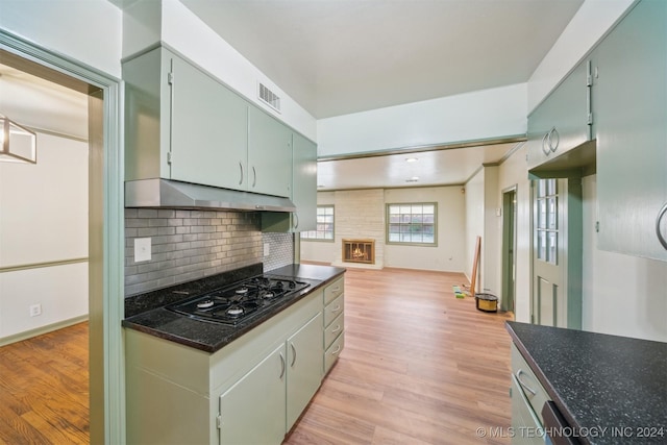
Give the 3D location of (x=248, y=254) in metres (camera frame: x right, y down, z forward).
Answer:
(-0.79, 0.30, 2.26)

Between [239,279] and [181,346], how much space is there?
39.7 inches

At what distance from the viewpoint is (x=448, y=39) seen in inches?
58.9

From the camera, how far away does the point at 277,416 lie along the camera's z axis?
57.3 inches

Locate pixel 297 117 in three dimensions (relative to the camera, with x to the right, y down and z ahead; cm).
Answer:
(-34, -100, 230)

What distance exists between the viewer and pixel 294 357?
5.29 ft

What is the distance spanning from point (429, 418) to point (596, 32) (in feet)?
8.03

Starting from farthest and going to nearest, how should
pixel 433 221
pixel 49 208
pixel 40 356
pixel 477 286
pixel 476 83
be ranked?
pixel 433 221 → pixel 477 286 → pixel 49 208 → pixel 40 356 → pixel 476 83

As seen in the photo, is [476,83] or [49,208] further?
[49,208]

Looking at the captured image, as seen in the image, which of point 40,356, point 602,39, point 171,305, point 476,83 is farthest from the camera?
point 40,356

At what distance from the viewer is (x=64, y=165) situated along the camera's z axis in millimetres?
3162

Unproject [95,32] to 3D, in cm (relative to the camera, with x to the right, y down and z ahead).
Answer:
(-115, -92, 118)

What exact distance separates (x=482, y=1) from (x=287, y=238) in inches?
95.5

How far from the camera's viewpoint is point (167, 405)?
1.15 metres

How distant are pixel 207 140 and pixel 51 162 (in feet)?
10.8

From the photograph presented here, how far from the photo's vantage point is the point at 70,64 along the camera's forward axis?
42.8 inches

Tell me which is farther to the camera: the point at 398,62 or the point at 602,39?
the point at 398,62

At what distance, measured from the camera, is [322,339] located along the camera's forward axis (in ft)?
6.72

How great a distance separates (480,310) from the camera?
3.89 metres

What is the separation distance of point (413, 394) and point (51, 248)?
14.7 ft

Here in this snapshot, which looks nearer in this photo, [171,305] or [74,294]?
[171,305]

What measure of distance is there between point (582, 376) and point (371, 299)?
3.75m

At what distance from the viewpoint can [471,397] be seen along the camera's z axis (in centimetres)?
201
